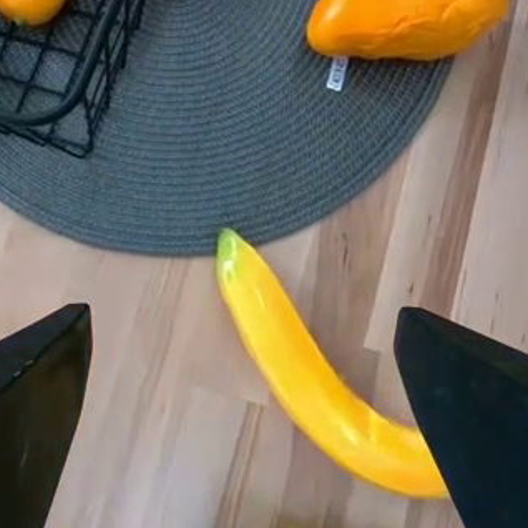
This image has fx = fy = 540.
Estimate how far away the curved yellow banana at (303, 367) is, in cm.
27.5
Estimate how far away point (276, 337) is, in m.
0.285
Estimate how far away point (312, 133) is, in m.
0.328
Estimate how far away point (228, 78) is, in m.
0.336
